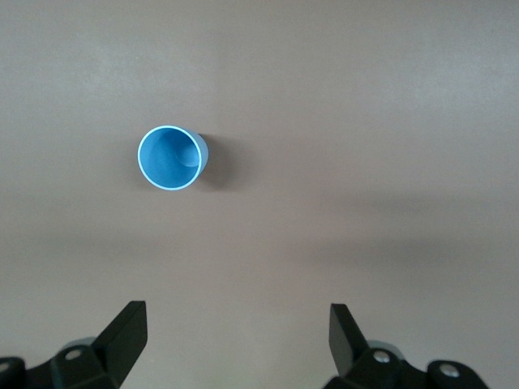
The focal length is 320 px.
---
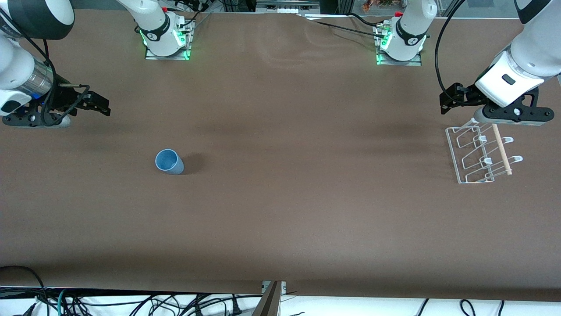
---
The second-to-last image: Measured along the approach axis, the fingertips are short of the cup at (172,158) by 32.1 cm.
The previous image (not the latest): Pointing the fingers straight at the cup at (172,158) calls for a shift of 12.1 cm to the left and 8.0 cm up.
